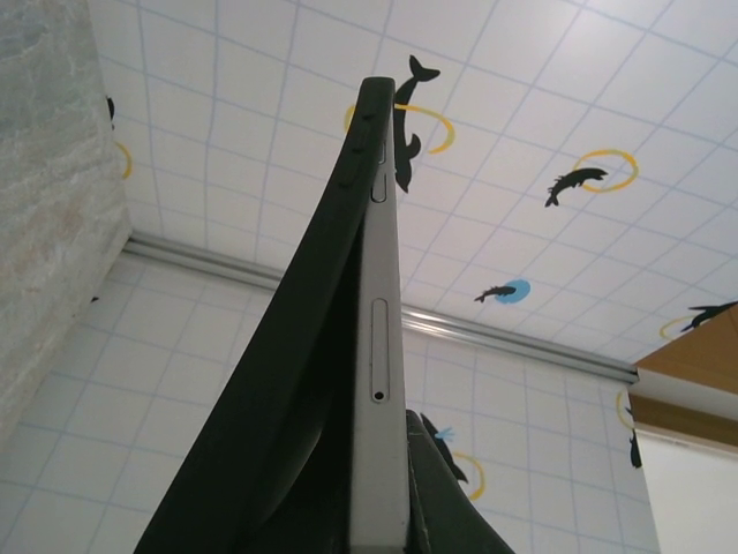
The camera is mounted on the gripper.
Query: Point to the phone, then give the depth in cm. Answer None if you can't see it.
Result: 381,347, 7.7 centimetres
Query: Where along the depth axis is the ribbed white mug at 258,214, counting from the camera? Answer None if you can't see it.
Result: None
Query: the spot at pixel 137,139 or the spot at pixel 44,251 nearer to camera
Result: the spot at pixel 44,251
